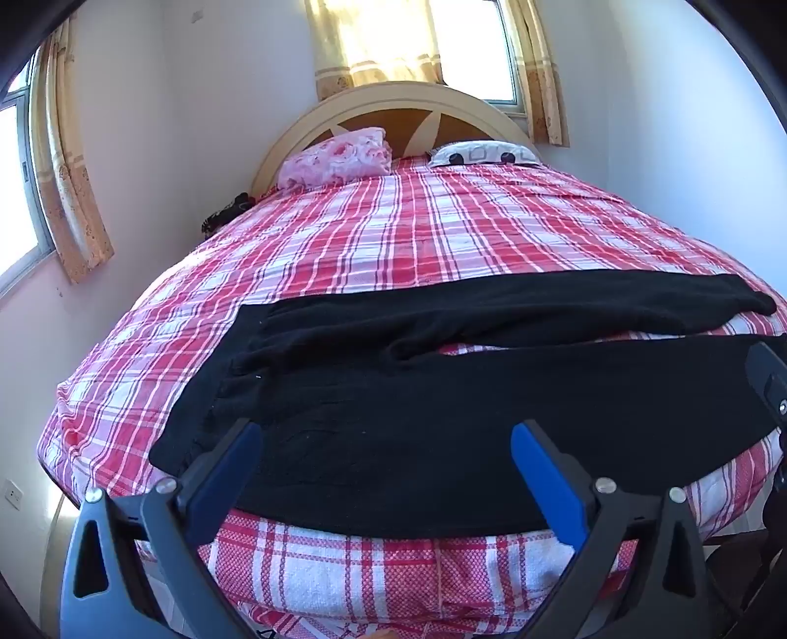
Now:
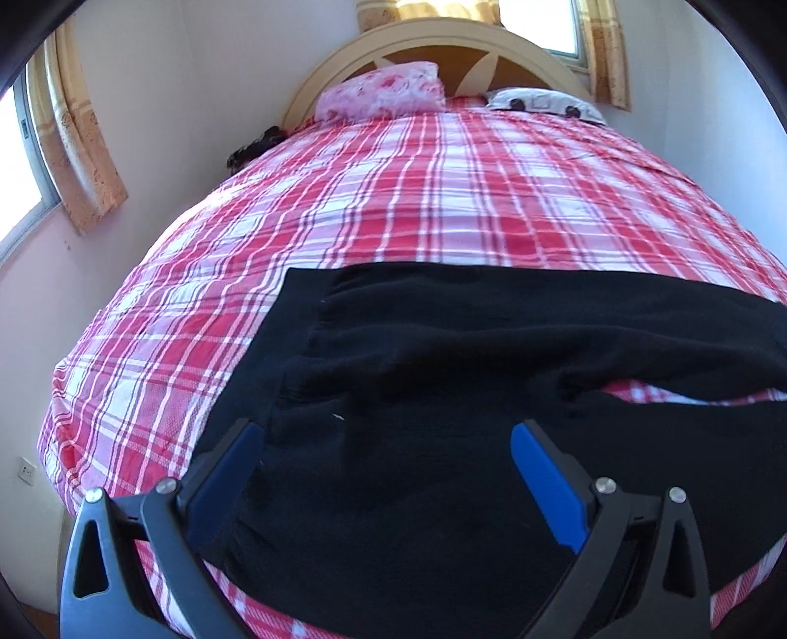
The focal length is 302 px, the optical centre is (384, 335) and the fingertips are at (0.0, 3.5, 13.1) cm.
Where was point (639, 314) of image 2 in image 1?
[483, 300]
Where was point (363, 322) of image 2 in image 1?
[283, 331]
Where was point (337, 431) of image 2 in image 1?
[257, 385]
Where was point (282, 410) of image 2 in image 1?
[229, 378]
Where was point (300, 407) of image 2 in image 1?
[240, 376]
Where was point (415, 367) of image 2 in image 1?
[306, 348]
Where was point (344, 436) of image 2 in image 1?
[261, 387]
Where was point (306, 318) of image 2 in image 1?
[249, 333]
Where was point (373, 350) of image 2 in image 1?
[284, 341]
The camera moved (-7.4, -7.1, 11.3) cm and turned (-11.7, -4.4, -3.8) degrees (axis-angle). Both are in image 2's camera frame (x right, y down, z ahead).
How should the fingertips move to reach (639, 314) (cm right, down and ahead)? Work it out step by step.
In image 1: (483, 300)
Lens distortion: too large to triangulate
Depth by eye ≈ 17.6 cm
Right of the camera ≈ 20.3 cm
Down from the camera ≈ -1.6 cm
From the fingertips = (right, down, depth) − fingertips = (20.3, -1.6, 17.6) − (0.0, 3.5, 13.1) = (20.3, -5.1, 4.5) cm
Would the fingertips close on that exact spot? no
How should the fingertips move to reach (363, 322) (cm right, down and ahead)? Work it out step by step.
In image 1: (283, 331)
Lens distortion: small
Corrected for the turn = (283, 331) rotated by (11.7, 4.4, 3.8) degrees = (309, 263)
Parallax in y = 263 − 322 = -59 px
Pixels from centre = 263 − 335 = -72 px
Depth = (focal length × move down − pixels from centre × move ahead) ÷ parallax = (302 × (-7.1) − (-72) × 11.3) ÷ (-59) = (-2144.2 − (-813.6)) ÷ (-59) = -1330.6 ÷ (-59) = 22.6 cm
Right of the camera = (x − centre x) × depth ÷ focal length = (363 − 384) × 22.6 ÷ 302 = -1.6 cm
Down from the camera = (y − centre y) × depth ÷ focal length = (322 − 335) × 22.6 ÷ 302 = -1.0 cm
From the fingertips = (right, down, depth) − fingertips = (-1.6, -1.0, 22.6) − (0.0, 3.5, 13.1) = (-1.6, -4.5, 9.5) cm
Would the fingertips close on that exact spot? no
